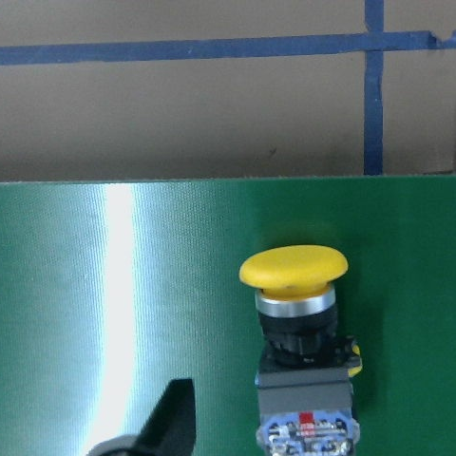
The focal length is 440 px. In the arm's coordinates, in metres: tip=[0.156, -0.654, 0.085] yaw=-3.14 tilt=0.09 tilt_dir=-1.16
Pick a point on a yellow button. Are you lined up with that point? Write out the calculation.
Yellow button: at (290, 273)
Spot straight below the gripper: (326, 387)
Offset right in the image ≈ -0.013 m
Offset up in the image ≈ 0.042 m
Image right, in the arm's axes = (cos(yaw), sin(yaw)) = (cos(-3.14), sin(-3.14)) = (-1.000, -0.002)
Image up, in the arm's axes = (-sin(yaw), cos(yaw)) = (0.002, -1.000)
Move = offset right × image right + offset up × image up = -0.013 × (-1.000, -0.002) + 0.042 × (0.002, -1.000) = (0.013, -0.042) m
Goal = tip + move = (0.156, -0.654) + (0.013, -0.042) = (0.169, -0.696) m
Distance to move = √(0.013² + (-0.042)²) = 0.044 m
Lined up (within 0.02 m)? 0.044 ≥ 0.02, so no
